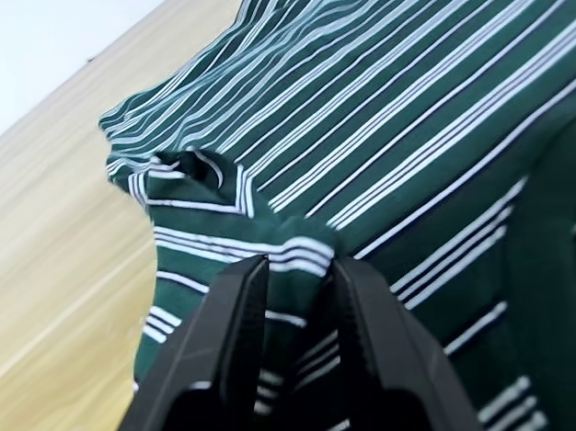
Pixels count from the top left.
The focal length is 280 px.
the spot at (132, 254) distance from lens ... 0.167 m
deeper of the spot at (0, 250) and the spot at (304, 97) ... the spot at (0, 250)
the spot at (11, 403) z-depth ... 0.134 m
